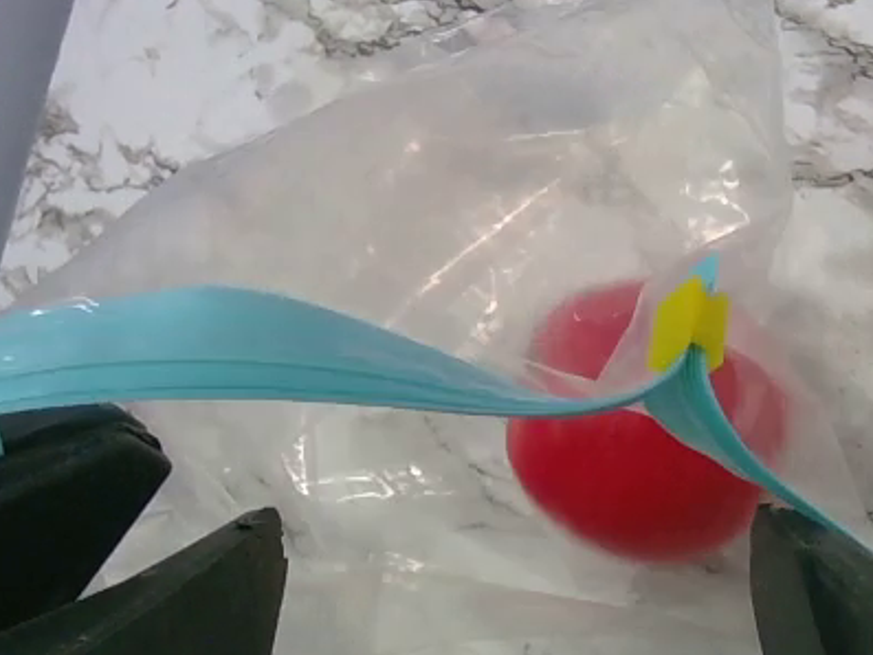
Give the straight-line distance between the red apple and the tool tip. Give it in cm. Return JSON.
Answer: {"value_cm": 7.5}
